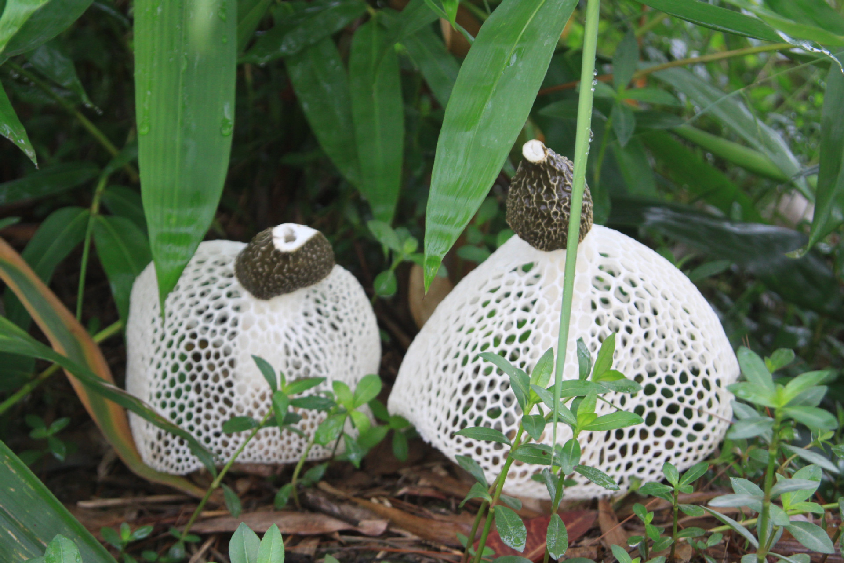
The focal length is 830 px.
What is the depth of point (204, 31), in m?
0.324
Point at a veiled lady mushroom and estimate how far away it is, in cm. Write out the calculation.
Pixel: (532, 323)
Edges: (439, 308), (733, 382)
Span in pixels = √((733 − 439)² + (382 − 308)²) = 303 px
Physical span ≈ 13.6 cm
Distance from the camera = focal length × physical span / span in pixels = 830 × 13.6 / 303 = 37.3 cm
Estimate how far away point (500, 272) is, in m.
0.382
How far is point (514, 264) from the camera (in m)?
0.381
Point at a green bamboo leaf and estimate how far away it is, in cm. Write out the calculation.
Pixel: (377, 118)
Edges: (370, 20), (384, 221)
Span in pixels = √((384 − 370)² + (221 − 20)²) = 201 px
Physical span ≈ 10.5 cm
Distance from the camera = focal length × physical span / span in pixels = 830 × 10.5 / 201 = 43.4 cm
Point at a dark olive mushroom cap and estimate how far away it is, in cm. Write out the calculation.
Pixel: (544, 198)
Edges: (536, 140), (551, 250)
Span in pixels = √((551 − 536)² + (250 − 140)²) = 111 px
Physical span ≈ 4.7 cm
Distance from the camera = focal length × physical span / span in pixels = 830 × 4.7 / 111 = 35.1 cm
